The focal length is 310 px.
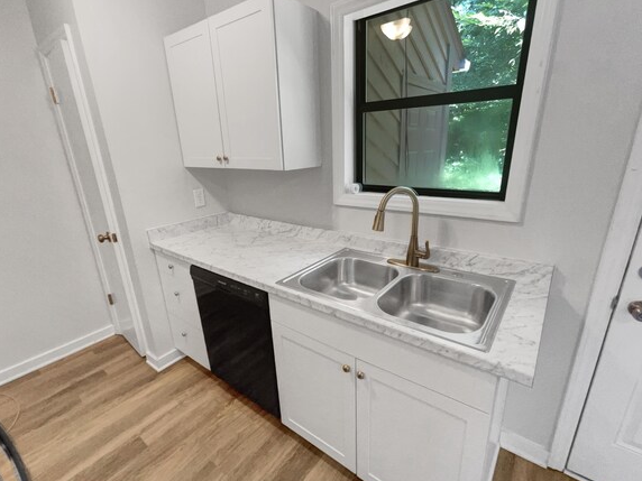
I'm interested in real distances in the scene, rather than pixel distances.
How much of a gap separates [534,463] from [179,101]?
104 inches

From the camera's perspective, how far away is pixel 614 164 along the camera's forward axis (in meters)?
1.03

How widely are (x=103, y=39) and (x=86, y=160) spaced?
2.26 ft

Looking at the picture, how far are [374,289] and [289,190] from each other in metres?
0.82

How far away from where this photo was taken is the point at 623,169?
3.34 ft

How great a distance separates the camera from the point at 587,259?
1138 millimetres

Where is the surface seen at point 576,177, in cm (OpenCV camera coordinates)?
(90, -22, 110)

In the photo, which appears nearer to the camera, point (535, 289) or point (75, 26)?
point (535, 289)

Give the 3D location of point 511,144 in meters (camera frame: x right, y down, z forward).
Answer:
(0.78, -0.40, 1.28)

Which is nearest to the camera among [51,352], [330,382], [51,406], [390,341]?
[390,341]

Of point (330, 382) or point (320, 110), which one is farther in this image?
point (320, 110)

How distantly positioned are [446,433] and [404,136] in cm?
139

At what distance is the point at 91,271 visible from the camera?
2333 millimetres

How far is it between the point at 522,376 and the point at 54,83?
269 centimetres

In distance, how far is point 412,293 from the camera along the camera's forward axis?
1372 millimetres

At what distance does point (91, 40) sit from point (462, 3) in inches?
70.0

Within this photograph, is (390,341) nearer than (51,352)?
Yes

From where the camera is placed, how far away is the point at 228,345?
66.5 inches

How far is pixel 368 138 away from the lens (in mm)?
1710

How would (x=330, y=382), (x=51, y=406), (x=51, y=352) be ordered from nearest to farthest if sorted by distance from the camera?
(x=330, y=382) < (x=51, y=406) < (x=51, y=352)

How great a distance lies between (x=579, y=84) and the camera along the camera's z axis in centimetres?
103

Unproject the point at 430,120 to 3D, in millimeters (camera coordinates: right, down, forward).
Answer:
(564, -621, 1604)

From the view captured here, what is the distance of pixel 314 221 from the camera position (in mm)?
1867
